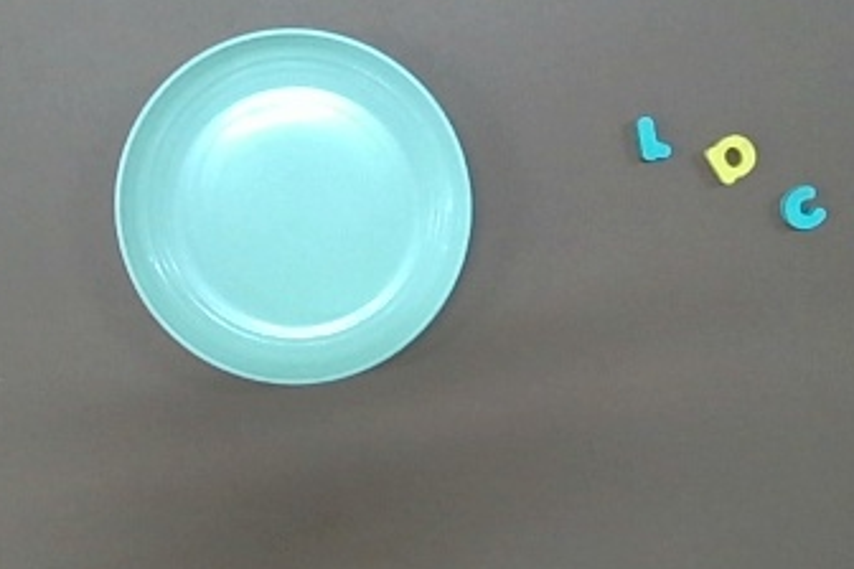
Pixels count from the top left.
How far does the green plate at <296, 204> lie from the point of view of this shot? 56.3 centimetres.
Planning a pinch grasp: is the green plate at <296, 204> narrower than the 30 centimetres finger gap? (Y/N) Y.
